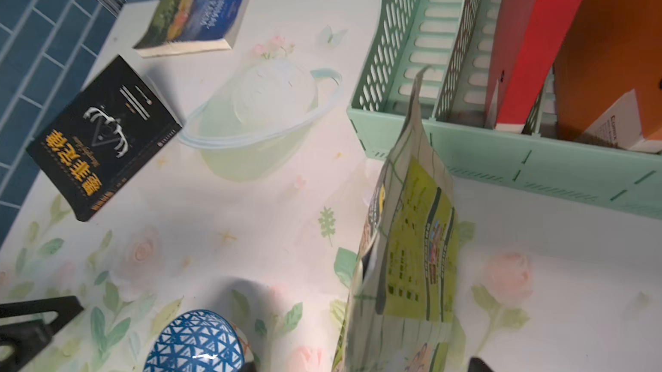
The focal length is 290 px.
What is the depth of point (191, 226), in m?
0.412
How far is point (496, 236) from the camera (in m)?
0.301
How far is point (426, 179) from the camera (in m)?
0.165
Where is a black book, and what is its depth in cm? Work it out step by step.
Position in the image: (115, 124)
Endpoints: (55, 184), (152, 89)
Span in the image = √((152 − 55)² + (184 − 89)²) = 136 px
Physical span ≈ 21.5 cm
Depth = focal length × physical span / span in the image = 290 × 21.5 / 136 = 45.8 cm
